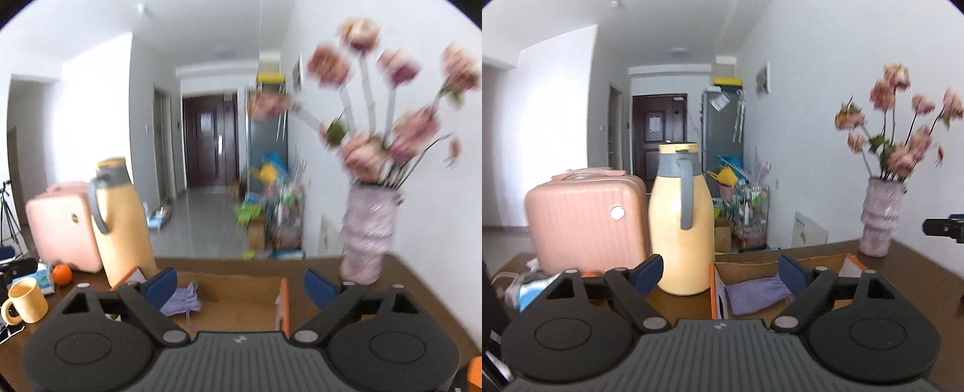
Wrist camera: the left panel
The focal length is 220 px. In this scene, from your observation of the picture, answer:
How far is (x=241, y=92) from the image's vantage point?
4.046 meters

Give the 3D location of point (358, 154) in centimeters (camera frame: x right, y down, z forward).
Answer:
(16.1, -8.8, 27.1)

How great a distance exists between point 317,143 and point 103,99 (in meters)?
2.600

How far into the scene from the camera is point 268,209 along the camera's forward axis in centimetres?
247.9

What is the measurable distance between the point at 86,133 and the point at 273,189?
8.353 feet

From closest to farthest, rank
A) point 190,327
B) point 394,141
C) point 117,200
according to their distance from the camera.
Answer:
point 394,141, point 190,327, point 117,200

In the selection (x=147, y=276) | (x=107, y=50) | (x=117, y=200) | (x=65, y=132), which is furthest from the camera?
(x=65, y=132)

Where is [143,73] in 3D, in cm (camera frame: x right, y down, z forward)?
(-138.8, -202.6, 245.6)

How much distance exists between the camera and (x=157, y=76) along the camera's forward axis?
2907 millimetres

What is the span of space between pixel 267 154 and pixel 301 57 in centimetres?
126.8

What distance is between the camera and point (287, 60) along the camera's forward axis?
2.281 meters

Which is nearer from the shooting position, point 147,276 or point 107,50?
point 147,276

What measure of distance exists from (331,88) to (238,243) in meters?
1.767

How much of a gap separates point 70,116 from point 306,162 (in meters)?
3.168

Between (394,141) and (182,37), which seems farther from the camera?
(182,37)

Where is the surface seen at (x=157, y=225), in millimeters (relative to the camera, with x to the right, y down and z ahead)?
(-1130, 102, 2826)

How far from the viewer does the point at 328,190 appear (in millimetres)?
1352

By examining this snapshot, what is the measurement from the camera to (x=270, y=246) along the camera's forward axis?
2.216 meters

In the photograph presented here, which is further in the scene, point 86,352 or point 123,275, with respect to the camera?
point 123,275

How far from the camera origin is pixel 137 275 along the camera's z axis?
44.6 centimetres

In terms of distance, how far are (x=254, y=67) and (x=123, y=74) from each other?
102.99 inches

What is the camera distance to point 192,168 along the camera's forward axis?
15.133 feet

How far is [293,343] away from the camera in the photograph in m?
0.055
